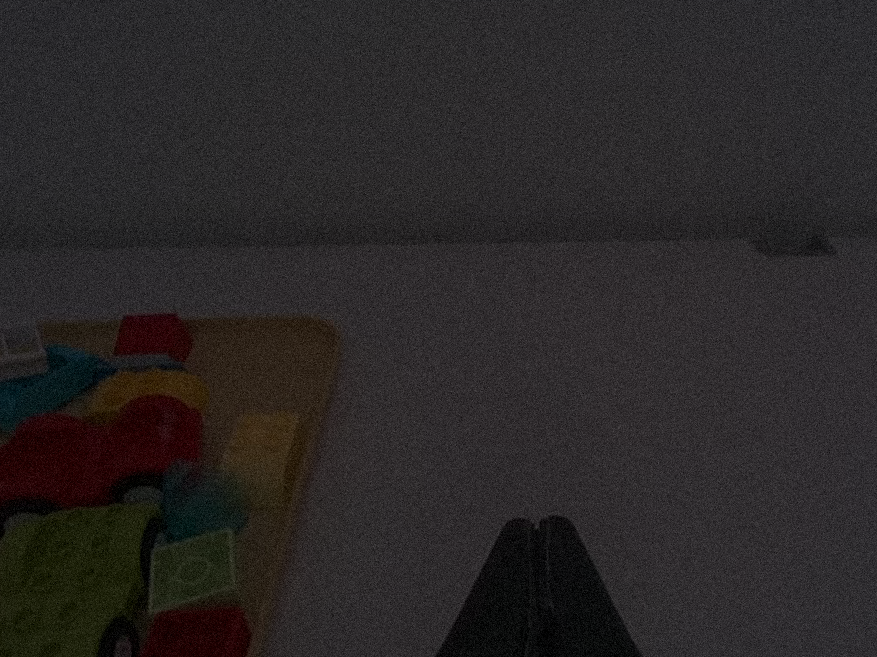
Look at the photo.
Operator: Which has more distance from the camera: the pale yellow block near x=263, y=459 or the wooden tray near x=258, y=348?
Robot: The wooden tray
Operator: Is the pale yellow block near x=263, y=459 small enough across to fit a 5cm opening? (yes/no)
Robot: Yes
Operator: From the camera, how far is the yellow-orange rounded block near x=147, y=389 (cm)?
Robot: ~36.7cm
